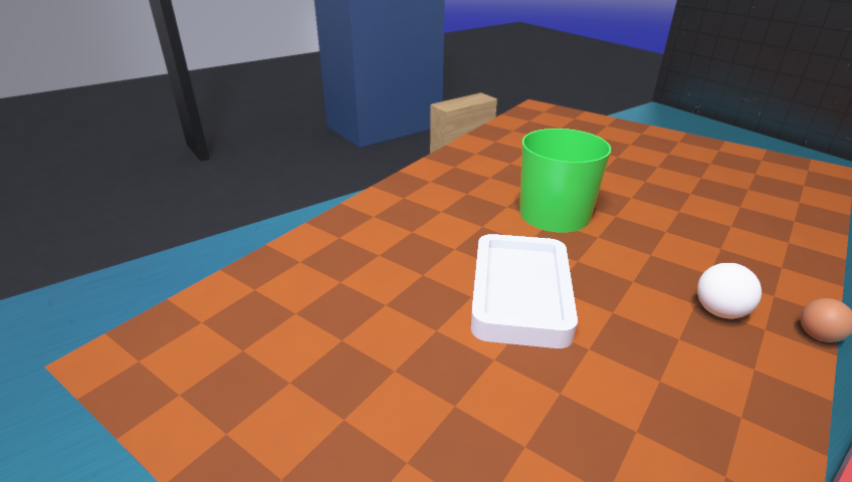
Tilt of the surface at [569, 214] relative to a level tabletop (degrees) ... 86°
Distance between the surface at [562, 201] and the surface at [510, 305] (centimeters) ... 12.8 cm
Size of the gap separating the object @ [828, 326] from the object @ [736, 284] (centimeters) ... 2.8 cm
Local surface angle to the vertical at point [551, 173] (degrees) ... 4°
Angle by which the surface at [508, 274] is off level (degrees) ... 0°
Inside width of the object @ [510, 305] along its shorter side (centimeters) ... 5.4 cm
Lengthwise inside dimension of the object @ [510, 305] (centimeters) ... 9.5 cm
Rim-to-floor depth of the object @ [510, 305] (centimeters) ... 0.8 cm
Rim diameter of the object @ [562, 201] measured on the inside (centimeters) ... 7.5 cm
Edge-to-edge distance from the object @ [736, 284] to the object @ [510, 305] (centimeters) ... 9.0 cm
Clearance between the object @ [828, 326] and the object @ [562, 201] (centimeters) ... 17.5 cm
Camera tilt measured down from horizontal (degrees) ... 33°
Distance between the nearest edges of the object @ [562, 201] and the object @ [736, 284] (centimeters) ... 11.5 cm
